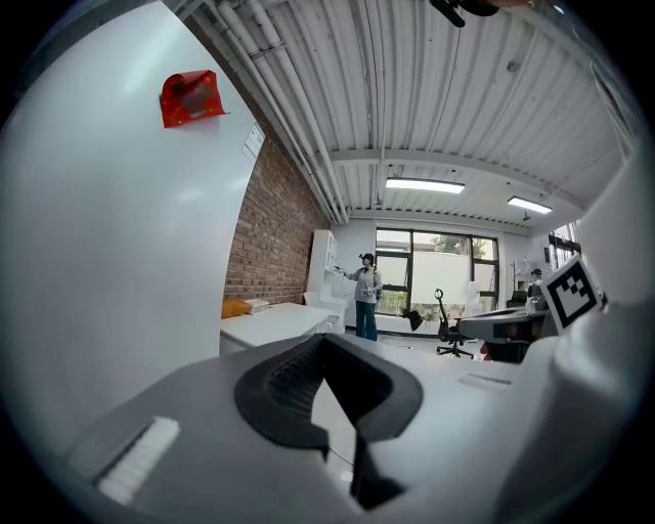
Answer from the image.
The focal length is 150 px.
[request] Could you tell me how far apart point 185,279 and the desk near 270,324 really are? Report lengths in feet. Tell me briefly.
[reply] ~2.6 ft
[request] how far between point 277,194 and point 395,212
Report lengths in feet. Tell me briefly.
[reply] They're about 9.9 ft apart.
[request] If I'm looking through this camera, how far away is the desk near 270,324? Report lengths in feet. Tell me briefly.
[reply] Depth: 3.1 ft.
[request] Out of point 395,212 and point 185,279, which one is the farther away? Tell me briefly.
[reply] Point 395,212 is deeper.
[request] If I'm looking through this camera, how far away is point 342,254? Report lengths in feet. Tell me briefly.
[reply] The camera is 12.3 ft from point 342,254.
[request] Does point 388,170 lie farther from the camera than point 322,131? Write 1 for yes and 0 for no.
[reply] 1
